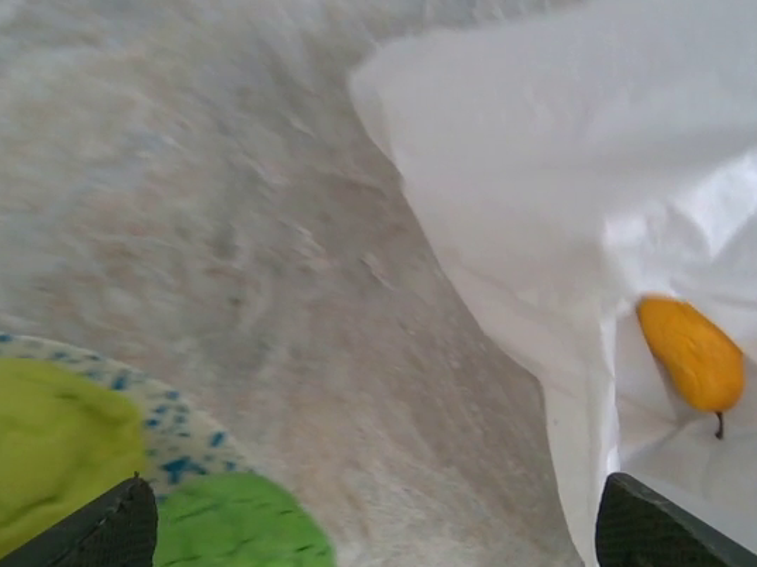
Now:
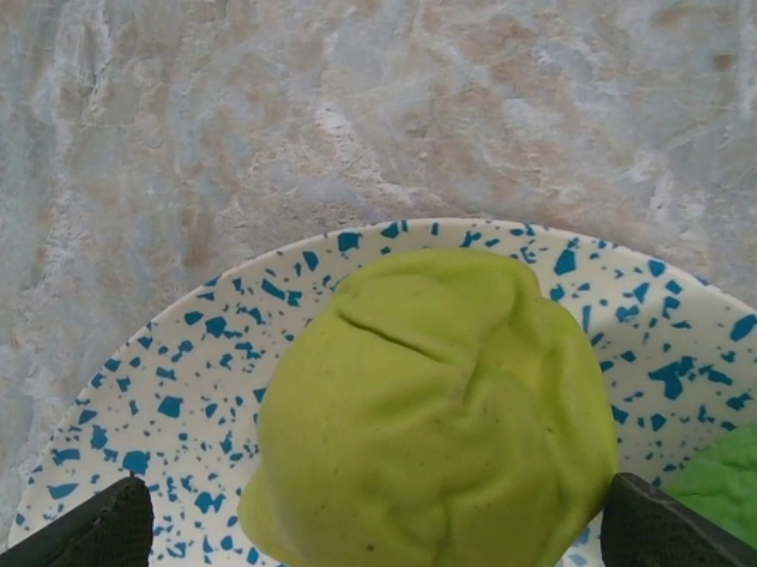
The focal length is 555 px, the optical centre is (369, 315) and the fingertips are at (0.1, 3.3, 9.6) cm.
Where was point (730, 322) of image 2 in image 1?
[212, 435]
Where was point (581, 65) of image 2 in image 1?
[159, 281]
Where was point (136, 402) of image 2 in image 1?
out of view
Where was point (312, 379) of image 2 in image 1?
out of view
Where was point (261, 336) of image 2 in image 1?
out of view
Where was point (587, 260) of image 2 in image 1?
[133, 383]
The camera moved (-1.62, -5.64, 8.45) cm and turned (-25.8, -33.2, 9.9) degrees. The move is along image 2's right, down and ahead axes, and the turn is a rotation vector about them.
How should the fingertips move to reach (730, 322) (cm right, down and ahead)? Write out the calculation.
Same point in image 1: (212, 435)
Lens distortion: small
Without the rotation = (212, 435) rotated by (25.8, 33.2, -9.9) degrees = (548, 171)
Shift in x = 548 - 730 = -182 px
Pixels from centre = 548 - 369 = 179 px
Depth = (focal length * move right - pixels from centre * move ahead) / shift = (555 * (-1.62) - 179 * 8.45) / (-182) = (-899.1 - 1512.55) / (-182) = -2411.65 / (-182) = 13.3 cm
Right of the camera = (x - centre x) * depth / focal length = (730 - 369) * 13.3 / 555 = 8.7 cm
Down from the camera = (y - centre y) * depth / focal length = (322 - 315) * 13.3 / 555 = 0.2 cm
Offset = (right, down, depth) - fingertips = (8.7, 0.2, 13.3) - (0.1, 3.3, 9.6) = (8.6, -3.1, 3.7) cm
If I closed now, would that point be between the fingertips? no
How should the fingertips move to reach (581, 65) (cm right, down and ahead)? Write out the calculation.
Same point in image 1: (159, 281)
Lens distortion: small
Without the rotation = (159, 281) rotated by (25.8, 33.2, -9.9) degrees = (464, 19)
Shift in x = 464 - 581 = -117 px
Pixels from centre = 464 - 369 = 95 px
Depth = (focal length * move right - pixels from centre * move ahead) / shift = (555 * (-1.62) - 95 * 8.45) / (-117) = (-899.1 - 802.75) / (-117) = -1701.85 / (-117) = 14.5 cm
Right of the camera = (x - centre x) * depth / focal length = (581 - 369) * 14.5 / 555 = 5.5 cm
Down from the camera = (y - centre y) * depth / focal length = (65 - 315) * 14.5 / 555 = -6.5 cm
Offset = (right, down, depth) - fingertips = (5.5, -6.5, 14.5) - (0.1, 3.3, 9.6) = (5.4, -9.8, 4.9) cm
If I closed now, would that point be between the fingertips? no
